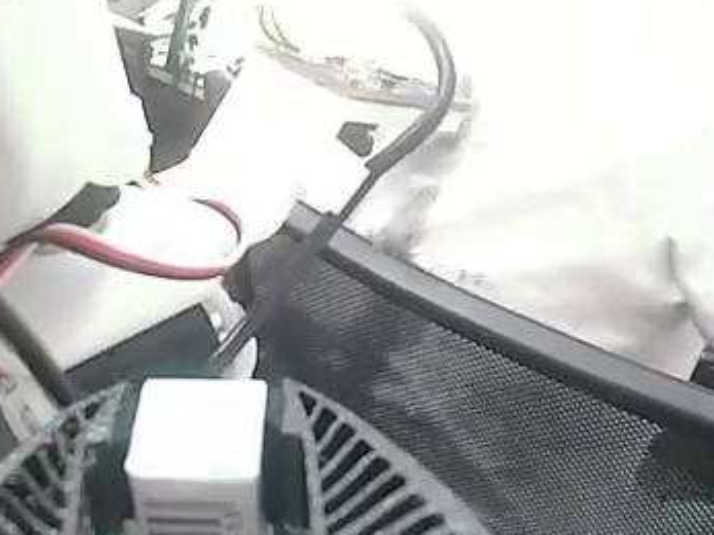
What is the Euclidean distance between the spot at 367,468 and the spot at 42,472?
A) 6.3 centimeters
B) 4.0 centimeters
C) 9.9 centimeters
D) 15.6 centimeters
B) 4.0 centimeters
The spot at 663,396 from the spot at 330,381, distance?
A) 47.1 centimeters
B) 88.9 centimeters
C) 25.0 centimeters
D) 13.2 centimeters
C) 25.0 centimeters
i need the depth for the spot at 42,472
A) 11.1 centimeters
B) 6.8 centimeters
A) 11.1 centimeters
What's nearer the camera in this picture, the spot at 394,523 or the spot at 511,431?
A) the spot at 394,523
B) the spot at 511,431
A) the spot at 394,523
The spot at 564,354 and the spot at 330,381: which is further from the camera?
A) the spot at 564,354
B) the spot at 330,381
B) the spot at 330,381
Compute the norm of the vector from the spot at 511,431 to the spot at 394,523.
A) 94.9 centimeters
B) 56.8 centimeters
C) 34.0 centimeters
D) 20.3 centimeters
B) 56.8 centimeters
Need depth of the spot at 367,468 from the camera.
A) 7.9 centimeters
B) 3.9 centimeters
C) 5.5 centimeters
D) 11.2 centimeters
D) 11.2 centimeters
